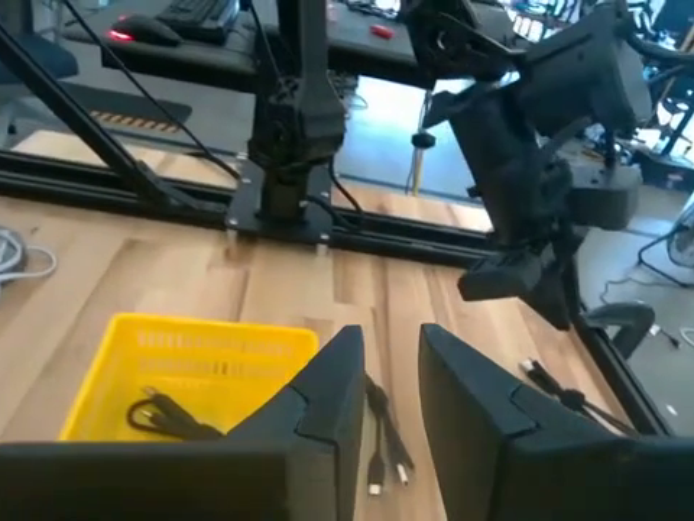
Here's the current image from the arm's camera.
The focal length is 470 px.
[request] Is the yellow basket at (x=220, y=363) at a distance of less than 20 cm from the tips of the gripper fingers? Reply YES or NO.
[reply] NO
